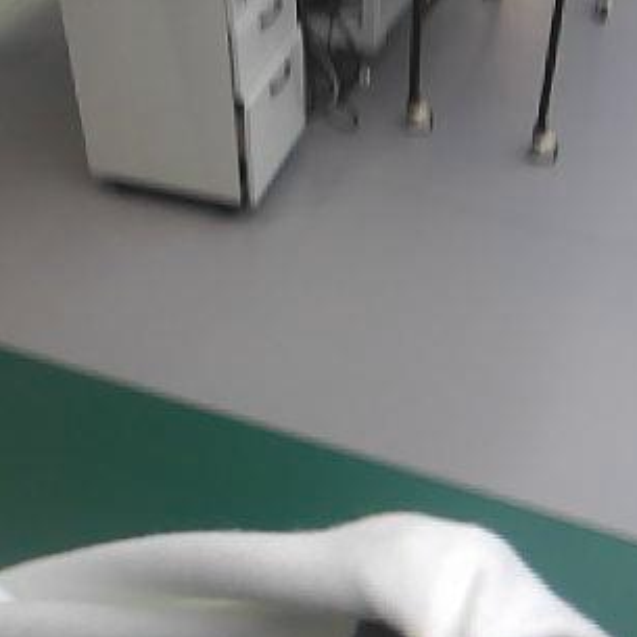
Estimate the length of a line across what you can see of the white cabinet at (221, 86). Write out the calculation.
Physical size ≈ 55.0 cm
Opposite edges: (74, 86), (305, 86)
Size in the image = 305 − 74 = 231 px
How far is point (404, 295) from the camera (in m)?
2.224
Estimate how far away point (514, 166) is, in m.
2.626
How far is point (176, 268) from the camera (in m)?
2.269
